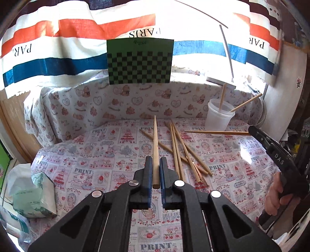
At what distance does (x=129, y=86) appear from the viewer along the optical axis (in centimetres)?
34.0

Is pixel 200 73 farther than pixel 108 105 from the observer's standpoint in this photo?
Yes

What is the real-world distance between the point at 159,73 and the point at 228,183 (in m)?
0.345

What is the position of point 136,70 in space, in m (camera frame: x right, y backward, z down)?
(-0.049, -0.289, -0.159)

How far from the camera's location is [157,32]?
338 mm

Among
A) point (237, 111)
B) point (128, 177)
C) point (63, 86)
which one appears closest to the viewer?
point (128, 177)

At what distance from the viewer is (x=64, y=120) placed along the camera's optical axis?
36.5cm

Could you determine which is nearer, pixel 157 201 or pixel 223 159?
pixel 157 201

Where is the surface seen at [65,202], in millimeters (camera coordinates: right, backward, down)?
(-203, -176, 165)

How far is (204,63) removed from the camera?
41.7 cm

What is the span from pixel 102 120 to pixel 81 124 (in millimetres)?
98

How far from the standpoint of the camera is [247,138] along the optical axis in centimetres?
36.9

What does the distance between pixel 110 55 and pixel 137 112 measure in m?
0.210

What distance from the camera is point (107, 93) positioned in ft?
1.100

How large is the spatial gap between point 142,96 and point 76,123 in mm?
276

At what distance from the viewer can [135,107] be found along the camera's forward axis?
0.387m

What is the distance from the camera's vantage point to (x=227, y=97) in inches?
15.82

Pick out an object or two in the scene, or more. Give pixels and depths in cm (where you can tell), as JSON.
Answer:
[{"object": "pale wooden chopstick", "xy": [155, 147]}, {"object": "upright translucent plastic cup", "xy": [219, 116], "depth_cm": 32.4}]
